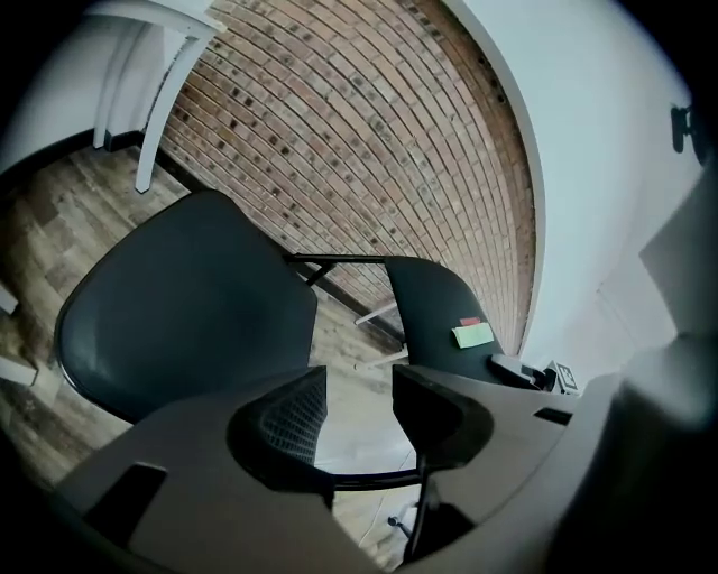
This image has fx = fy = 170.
Tell me by how much pixel (367,364) is farther from the camera than pixel (463,173).
(a) 21.1 centimetres (b) 33.0 centimetres
(b)
Where along the depth axis is pixel (503,234), counting from the camera?
(a) 83.6 centimetres (b) 332.0 centimetres (c) 166.6 centimetres
(a)
What is the distance between the camera and pixel (285,235)?
(a) 42.3 centimetres (b) 84.9 centimetres
(b)
Please report the distance between the lens and pixel (334,241).
(a) 190.5 centimetres (b) 41.0 centimetres (c) 88.4 centimetres
(c)
Pixel (494,235) is less than 160 centimetres from camera, true?
(a) No (b) Yes
(b)
How far does the camera sit from pixel (339,290)?
(a) 113.1 centimetres (b) 66.4 centimetres (c) 38.9 centimetres
(a)
Can you estimate how far pixel (334,241) is from pixel (463,173)?
(a) 126.0 centimetres (b) 72.1 centimetres
(b)
dist pixel (503,234) to pixel (494,235)?
(a) 30.2 centimetres (b) 14.8 centimetres (c) 3.5 centimetres (d) 7.2 centimetres
(d)
